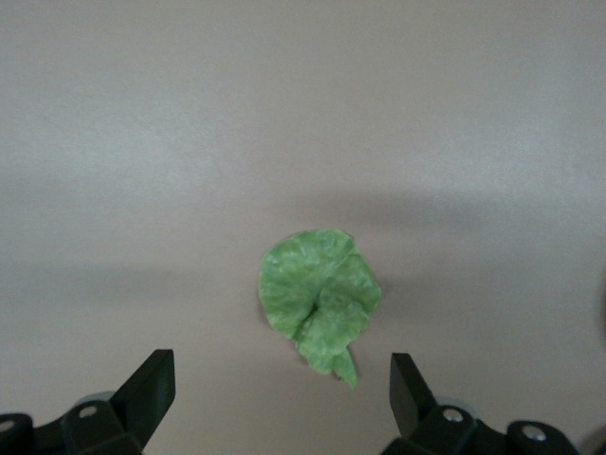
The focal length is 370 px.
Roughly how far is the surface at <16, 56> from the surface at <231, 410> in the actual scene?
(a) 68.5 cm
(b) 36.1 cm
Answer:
(b) 36.1 cm
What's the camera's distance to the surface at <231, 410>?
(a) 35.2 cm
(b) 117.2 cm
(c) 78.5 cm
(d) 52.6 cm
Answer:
(a) 35.2 cm
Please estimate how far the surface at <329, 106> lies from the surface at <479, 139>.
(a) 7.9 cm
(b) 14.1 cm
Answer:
(b) 14.1 cm
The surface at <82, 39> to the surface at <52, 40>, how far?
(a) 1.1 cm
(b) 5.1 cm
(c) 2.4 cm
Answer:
(c) 2.4 cm
